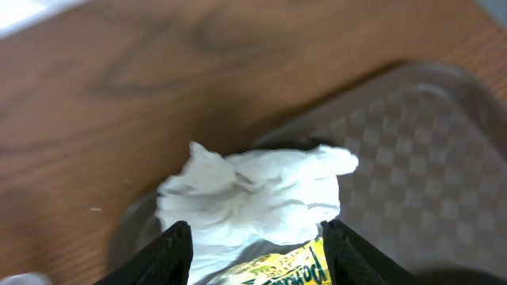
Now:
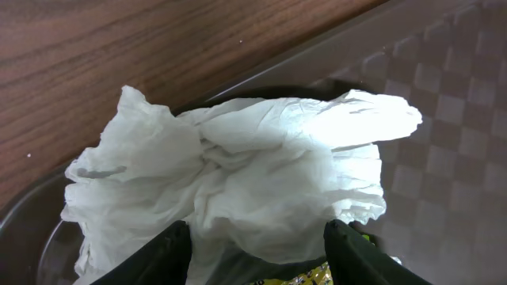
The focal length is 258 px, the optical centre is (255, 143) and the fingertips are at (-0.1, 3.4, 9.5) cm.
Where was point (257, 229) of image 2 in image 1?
[268, 225]
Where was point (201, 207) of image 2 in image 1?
[236, 212]
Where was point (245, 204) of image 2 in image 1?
[261, 211]
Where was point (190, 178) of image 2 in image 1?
[229, 195]
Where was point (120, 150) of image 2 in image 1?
[191, 179]
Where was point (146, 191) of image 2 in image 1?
[204, 203]
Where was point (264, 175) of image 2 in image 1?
[271, 195]
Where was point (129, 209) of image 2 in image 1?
[194, 212]
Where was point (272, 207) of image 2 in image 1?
[277, 213]
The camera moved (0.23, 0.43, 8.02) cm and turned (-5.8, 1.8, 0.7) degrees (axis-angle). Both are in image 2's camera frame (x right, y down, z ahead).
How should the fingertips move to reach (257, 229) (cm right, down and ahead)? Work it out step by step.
Match in image 1: (268, 225)
Lens distortion: small
With the camera's turn undone = (268, 225) rotated by (5.8, -1.8, -0.7) degrees = (260, 197)
Parallax in y = 197 - 229 = -32 px
Pixels from centre = 197 - 143 = 54 px
Depth = (focal length * move down - pixels from centre * move ahead) / parallax = (258 * 0.43 - 54 * 8.02) / (-32) = (110.94 - 433.08) / (-32) = -322.14 / (-32) = 10.1 cm
Right of the camera = (x - centre x) * depth / focal length = (257 - 255) * 10.1 / 258 = 0.1 cm
Down from the camera = (y - centre y) * depth / focal length = (229 - 143) * 10.1 / 258 = 3.4 cm
From the fingertips = (right, down, depth) - fingertips = (0.1, 3.4, 10.1) - (-0.1, 3.4, 9.5) = (0.2, 0.0, 0.6) cm
Between the fingers? maybe
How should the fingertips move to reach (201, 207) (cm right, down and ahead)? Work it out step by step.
Match in image 1: (236, 212)
Lens distortion: small
With the camera's turn undone = (236, 212) rotated by (5.8, -1.8, -0.7) degrees = (229, 185)
Parallax in x = 229 - 201 = 28 px
Pixels from centre = 229 - 255 = -26 px
Depth = (focal length * move right - pixels from centre * move ahead) / parallax = (258 * 0.23 - (-26) * 8.02) / 28 = (59.34 - (-208.52)) / 28 = 267.86 / 28 = 9.6 cm
Right of the camera = (x - centre x) * depth / focal length = (201 - 255) * 9.6 / 258 = -2.0 cm
Down from the camera = (y - centre y) * depth / focal length = (207 - 143) * 9.6 / 258 = 2.4 cm
From the fingertips = (right, down, depth) - fingertips = (-2.0, 2.4, 9.6) - (-0.1, 3.4, 9.5) = (-1.9, -1.0, 0.1) cm
Between the fingers? yes
